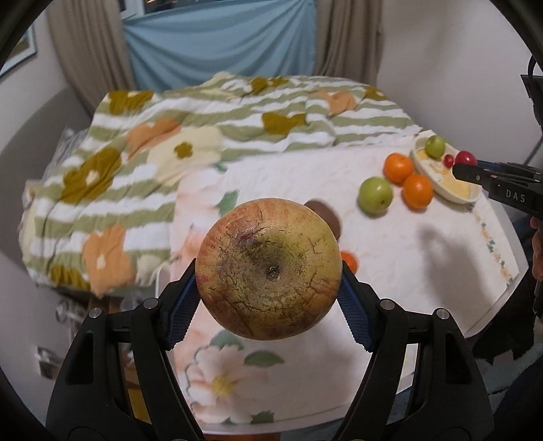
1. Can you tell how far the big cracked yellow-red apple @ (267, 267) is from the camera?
8 cm
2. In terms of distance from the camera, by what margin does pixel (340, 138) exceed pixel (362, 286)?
64 cm
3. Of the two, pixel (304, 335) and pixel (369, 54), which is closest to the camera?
pixel (304, 335)
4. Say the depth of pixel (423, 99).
82 cm
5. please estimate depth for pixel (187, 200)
32 cm
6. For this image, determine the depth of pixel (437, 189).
30 cm
